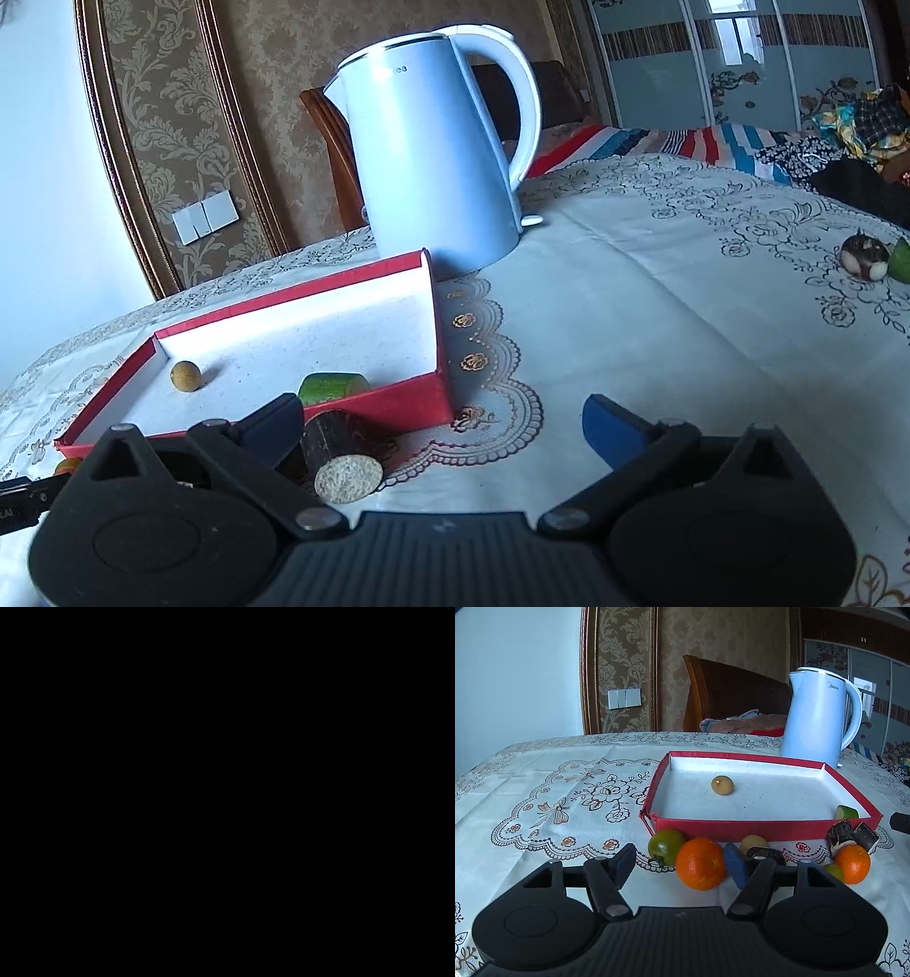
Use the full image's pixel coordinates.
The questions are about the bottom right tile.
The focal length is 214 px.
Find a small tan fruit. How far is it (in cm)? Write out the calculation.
Location: (722, 785)
Endpoints: (710, 785), (733, 785)
Span in the image = 733 − 710 = 23 px
Physical span ≈ 3.4 cm
Depth = focal length × physical span ÷ span in the image = 214 × 3.4 ÷ 23 = 31.6 cm
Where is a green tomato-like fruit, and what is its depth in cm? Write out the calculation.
Location: (666, 846)
Endpoints: (658, 862), (672, 829)
Span in the image = √((672 − 658)² + (862 − 829)²) = 36 px
Physical span ≈ 3.3 cm
Depth = focal length × physical span ÷ span in the image = 214 × 3.3 ÷ 36 = 19.6 cm
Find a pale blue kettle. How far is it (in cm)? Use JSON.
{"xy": [822, 718], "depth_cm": 35.4}
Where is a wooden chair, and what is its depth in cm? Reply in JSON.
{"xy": [725, 692], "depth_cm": 131.5}
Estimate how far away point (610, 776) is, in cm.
36.0
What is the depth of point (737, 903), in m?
0.064
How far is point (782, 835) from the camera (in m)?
0.212
